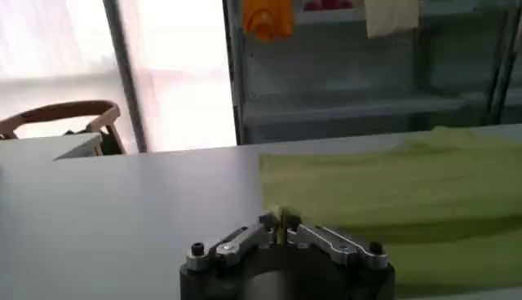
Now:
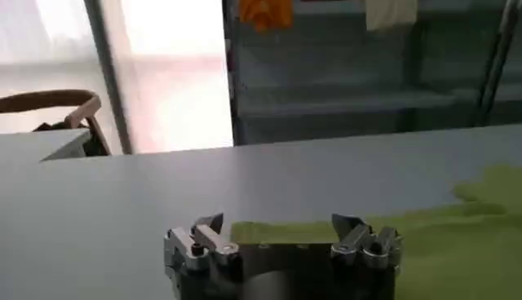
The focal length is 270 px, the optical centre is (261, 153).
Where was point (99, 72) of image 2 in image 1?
[120, 84]
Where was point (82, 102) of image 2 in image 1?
[102, 112]
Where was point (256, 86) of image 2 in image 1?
[264, 93]
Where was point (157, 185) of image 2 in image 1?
[147, 179]
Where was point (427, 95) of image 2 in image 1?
[434, 99]
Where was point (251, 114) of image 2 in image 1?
[256, 119]
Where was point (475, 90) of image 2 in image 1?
[485, 94]
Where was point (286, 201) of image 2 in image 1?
[258, 193]
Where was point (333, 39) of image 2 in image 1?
[339, 46]
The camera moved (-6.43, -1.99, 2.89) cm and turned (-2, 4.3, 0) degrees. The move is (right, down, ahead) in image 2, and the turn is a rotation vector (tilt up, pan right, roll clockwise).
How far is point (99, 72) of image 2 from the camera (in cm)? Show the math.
Match in image 1: (120, 84)
Lens distortion: small
With the camera's turn undone = (120, 84) rotated by (2, -4.3, 0) degrees = (92, 71)
Disparity in x = 92 - 99 = -7 px, too small to triangulate
Depth ≈ 153.8 cm
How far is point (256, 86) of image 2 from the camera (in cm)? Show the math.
Match in image 1: (264, 93)
Lens distortion: small
With the camera's turn undone = (264, 93) rotated by (2, -4.3, 0) degrees = (244, 83)
Disparity in x = 244 - 256 = -12 px
Pixels from centre = 244 - 261 = -17 px
Depth = (focal length * move right - pixels from centre * move ahead) / disparity = (270 * (-6.43) - (-17) * 2.89) / (-12) = (-1736.1 - (-49.13)) / (-12) = -1686.97 / (-12) = 140.6 cm
